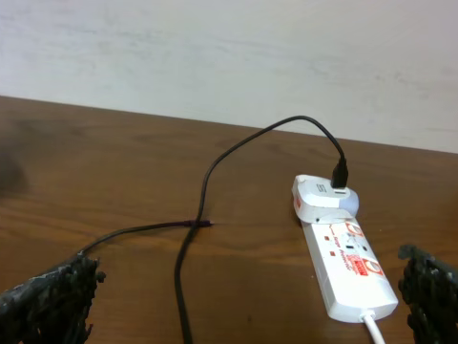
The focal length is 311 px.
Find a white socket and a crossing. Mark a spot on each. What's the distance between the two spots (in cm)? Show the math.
White socket: at (345, 258), depth: about 29.7 cm
Crossing: at (196, 224), depth: about 34.8 cm
Difference across the image: about 15.3 cm
Depth difference = 34.8 - 29.7 = 5.1 cm
Total distance = sqrt(difference across the image^2 + depth difference^2) = sqrt(15.3^2 + 5.1^2) = 16.1 cm
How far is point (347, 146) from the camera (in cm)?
58.3
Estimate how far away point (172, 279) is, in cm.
28.4
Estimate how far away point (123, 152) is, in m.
0.463
